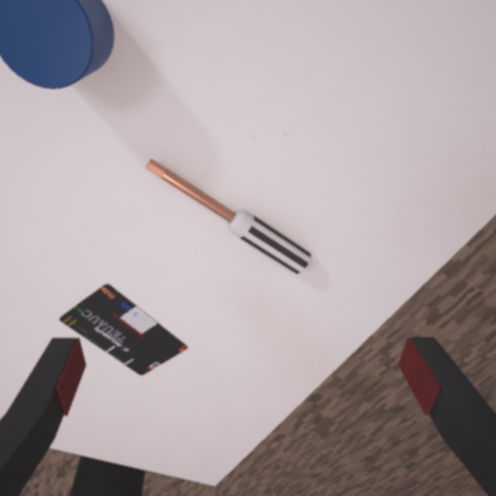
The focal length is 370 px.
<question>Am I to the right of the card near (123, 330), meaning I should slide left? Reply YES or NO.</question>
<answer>YES</answer>
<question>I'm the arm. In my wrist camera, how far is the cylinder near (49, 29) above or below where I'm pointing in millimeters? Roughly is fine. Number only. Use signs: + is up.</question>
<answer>+91</answer>
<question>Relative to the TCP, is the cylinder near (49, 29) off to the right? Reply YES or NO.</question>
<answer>NO</answer>
